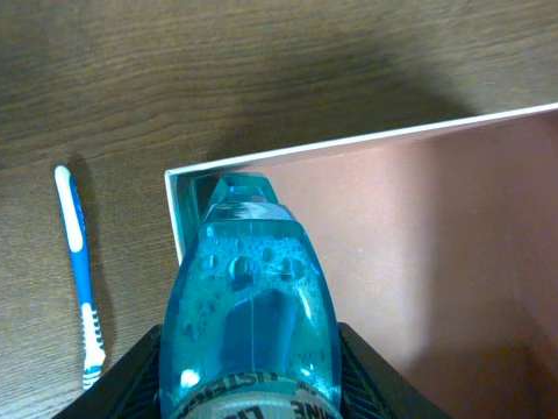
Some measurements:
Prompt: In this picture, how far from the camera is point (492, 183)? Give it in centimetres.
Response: 24.2 cm

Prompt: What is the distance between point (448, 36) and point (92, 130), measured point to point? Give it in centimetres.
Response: 22.2 cm

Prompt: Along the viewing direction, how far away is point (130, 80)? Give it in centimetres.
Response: 21.6 cm

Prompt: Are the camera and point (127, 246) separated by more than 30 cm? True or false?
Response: false

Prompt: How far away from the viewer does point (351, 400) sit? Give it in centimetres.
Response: 7.6 cm

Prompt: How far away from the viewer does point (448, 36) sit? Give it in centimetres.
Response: 23.6 cm

